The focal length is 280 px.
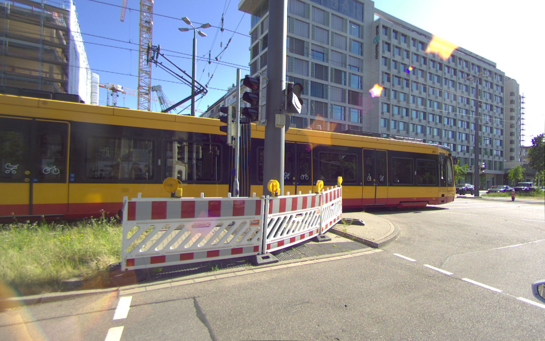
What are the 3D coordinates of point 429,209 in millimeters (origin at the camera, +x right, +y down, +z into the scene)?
(7142, 1619, 12852)

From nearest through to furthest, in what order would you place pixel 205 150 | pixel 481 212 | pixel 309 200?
pixel 309 200 → pixel 205 150 → pixel 481 212

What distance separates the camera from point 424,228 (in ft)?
26.0

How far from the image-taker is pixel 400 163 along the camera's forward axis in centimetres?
1321

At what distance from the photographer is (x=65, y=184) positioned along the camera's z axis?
7.37 m

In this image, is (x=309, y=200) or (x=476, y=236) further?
(x=476, y=236)

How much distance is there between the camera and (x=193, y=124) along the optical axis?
891 centimetres

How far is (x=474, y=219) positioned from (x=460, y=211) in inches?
97.7

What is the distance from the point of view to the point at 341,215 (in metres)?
8.37

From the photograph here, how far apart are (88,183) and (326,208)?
21.1 ft

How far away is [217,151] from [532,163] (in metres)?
45.5

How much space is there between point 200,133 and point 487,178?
93.8m

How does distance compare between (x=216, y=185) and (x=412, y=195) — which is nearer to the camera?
(x=216, y=185)

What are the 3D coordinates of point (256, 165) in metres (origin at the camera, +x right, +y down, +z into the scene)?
(-0.63, -0.25, 9.79)

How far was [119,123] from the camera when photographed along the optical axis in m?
7.95

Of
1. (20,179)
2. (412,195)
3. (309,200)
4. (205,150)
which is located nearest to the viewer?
(309,200)

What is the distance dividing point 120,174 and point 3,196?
2.54 m

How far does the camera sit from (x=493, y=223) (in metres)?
9.10

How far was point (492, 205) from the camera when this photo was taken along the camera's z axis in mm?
15339

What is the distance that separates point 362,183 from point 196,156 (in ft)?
23.3

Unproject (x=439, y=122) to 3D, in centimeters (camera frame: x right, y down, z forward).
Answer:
(3671, -1079, 6217)

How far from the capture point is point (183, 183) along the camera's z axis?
28.7ft

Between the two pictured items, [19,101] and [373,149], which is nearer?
[19,101]
